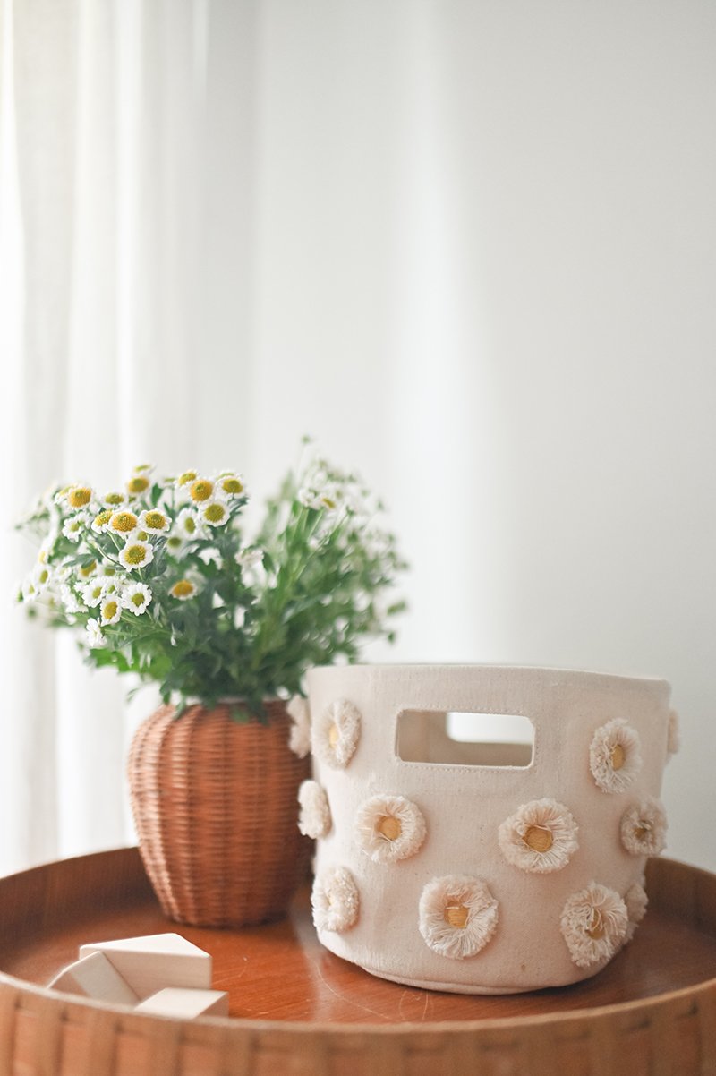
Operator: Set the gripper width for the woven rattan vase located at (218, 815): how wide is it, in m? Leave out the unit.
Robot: 0.160
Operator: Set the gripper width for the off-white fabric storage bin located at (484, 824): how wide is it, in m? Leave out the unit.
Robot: 0.222
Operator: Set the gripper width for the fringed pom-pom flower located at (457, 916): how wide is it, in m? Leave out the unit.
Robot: 0.051
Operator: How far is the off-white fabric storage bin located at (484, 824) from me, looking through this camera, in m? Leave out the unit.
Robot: 0.932
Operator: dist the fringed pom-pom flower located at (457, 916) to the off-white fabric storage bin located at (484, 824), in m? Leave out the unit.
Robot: 0.058
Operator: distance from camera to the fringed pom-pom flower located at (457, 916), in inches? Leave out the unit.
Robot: 36.5
